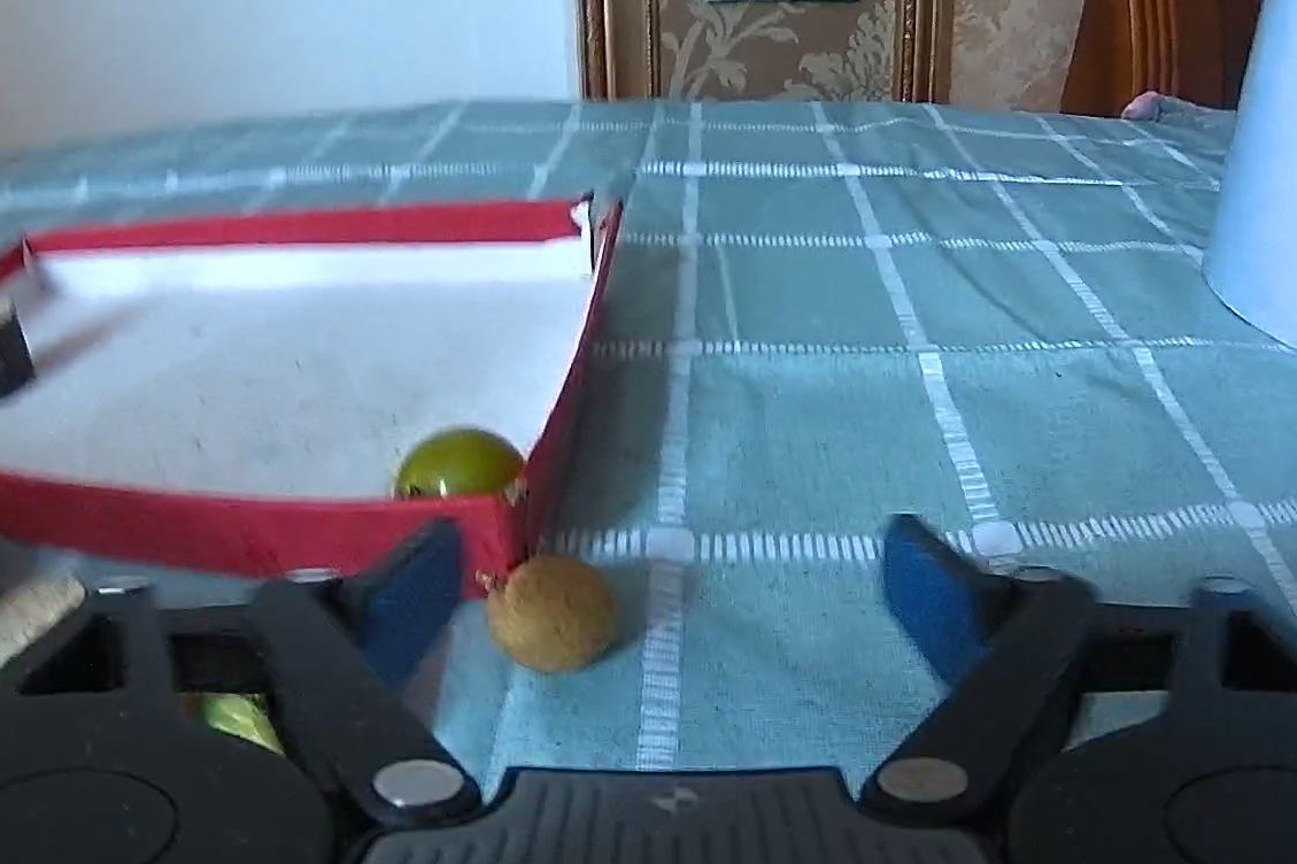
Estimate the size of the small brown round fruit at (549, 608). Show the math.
Actual span ≈ 2.7 cm
Edges: (517, 566), (590, 663)
Span in pixels = √((590 - 517)² + (663 - 566)²) = 121 px
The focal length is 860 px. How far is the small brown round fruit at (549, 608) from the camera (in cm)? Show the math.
Depth = focal length × actual span / span in pixels = 860 × 2.7 / 121 = 19.2 cm
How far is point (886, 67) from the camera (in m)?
0.924
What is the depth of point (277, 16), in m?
0.825
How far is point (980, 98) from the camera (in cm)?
102.5
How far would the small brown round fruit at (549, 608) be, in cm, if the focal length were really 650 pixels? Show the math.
Depth = focal length × actual span / span in pixels = 650 × 2.7 / 121 = 14.5 cm
